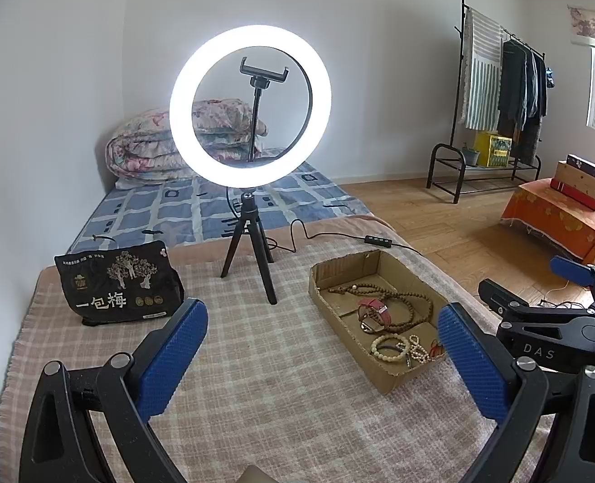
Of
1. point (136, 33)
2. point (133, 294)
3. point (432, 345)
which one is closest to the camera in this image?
point (432, 345)

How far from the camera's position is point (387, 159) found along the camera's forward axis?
2.027 metres

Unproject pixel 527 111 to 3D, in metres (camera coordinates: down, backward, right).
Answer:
(-1.032, -1.499, 1.853)

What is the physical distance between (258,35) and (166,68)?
4.488 feet

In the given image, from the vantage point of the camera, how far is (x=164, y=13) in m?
1.052

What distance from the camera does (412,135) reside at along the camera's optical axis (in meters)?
1.973

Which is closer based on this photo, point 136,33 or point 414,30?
point 136,33

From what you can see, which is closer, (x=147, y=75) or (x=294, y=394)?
(x=294, y=394)

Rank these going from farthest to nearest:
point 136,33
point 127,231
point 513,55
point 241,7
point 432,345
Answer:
point 513,55
point 241,7
point 136,33
point 127,231
point 432,345

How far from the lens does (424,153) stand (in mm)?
2097

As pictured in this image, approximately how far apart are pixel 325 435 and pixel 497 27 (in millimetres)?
2614

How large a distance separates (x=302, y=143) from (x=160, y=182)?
0.922 metres

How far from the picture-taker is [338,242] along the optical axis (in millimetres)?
692

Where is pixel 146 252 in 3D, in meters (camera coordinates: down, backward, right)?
(0.021, -0.412, -0.249)

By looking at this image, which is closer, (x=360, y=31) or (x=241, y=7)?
(x=241, y=7)

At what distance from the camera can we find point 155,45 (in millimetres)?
1143

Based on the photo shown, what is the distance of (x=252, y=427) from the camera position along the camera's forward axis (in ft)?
0.988

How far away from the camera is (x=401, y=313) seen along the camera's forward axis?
46.9cm

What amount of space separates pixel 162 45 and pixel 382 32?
4.735ft

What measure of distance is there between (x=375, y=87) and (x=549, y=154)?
6.880 feet

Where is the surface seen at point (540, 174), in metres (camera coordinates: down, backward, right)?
(-0.679, -2.087, 2.602)

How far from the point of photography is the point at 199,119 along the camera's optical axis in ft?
3.431

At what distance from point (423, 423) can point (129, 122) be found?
4.389 ft
